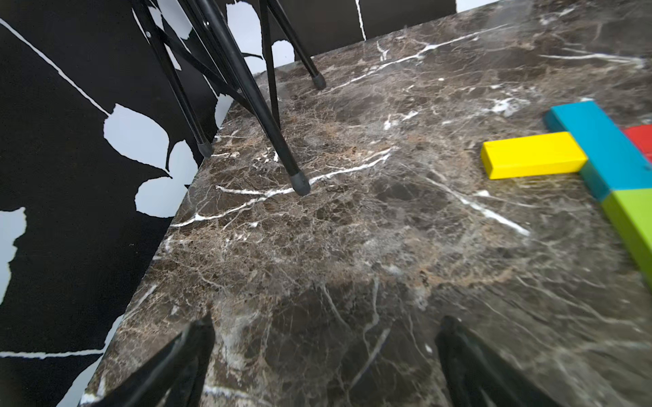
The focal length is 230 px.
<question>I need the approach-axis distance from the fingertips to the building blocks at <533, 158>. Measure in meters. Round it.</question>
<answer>0.11m</answer>
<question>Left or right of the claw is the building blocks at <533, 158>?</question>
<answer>right</answer>
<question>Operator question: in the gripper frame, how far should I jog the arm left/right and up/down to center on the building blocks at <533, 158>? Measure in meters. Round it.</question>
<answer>0.17m right; 0.03m up</answer>
